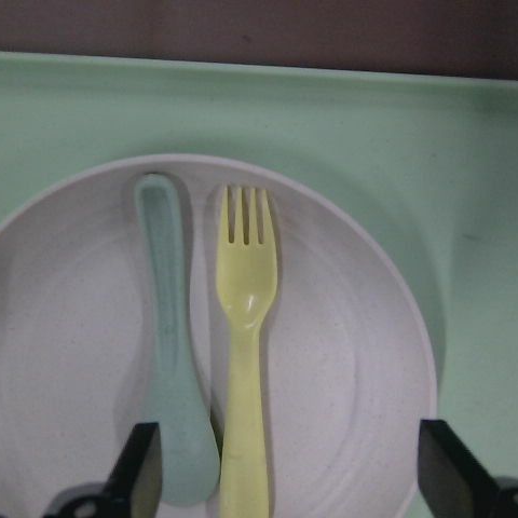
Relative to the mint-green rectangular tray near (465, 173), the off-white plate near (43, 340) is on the left in the image.
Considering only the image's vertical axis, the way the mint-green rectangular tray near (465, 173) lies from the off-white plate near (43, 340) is up.
